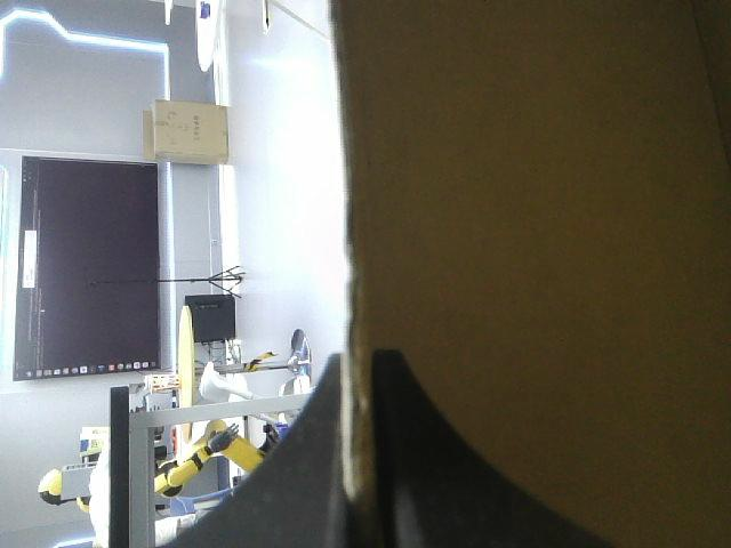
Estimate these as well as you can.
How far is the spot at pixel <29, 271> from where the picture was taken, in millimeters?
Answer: approximately 3639 mm
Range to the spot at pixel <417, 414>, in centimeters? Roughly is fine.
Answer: approximately 9 cm
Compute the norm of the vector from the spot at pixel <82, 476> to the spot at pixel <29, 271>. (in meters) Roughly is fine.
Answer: approximately 1.68 m
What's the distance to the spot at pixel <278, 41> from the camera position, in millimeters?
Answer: approximately 3335 mm
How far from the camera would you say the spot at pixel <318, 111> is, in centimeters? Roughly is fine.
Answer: approximately 278 cm
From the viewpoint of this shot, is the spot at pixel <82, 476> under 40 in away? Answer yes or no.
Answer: no
